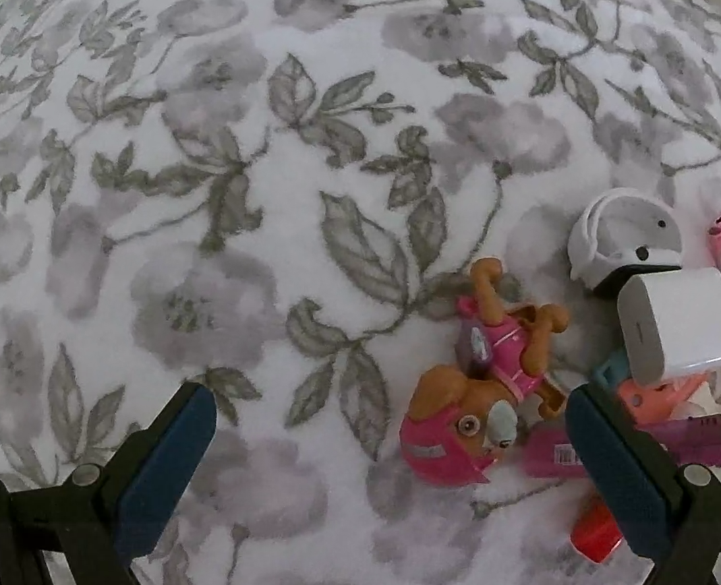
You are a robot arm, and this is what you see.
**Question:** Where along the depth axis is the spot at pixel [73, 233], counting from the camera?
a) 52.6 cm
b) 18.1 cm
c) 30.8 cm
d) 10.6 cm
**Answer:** b

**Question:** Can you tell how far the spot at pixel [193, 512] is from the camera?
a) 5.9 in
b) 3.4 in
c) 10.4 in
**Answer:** a

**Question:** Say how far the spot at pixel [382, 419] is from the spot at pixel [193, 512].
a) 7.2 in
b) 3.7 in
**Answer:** b

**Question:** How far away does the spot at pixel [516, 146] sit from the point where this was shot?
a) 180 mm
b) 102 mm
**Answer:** a

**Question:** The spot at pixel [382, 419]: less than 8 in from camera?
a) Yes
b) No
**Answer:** a

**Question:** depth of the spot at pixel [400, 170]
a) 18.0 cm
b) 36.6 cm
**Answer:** a

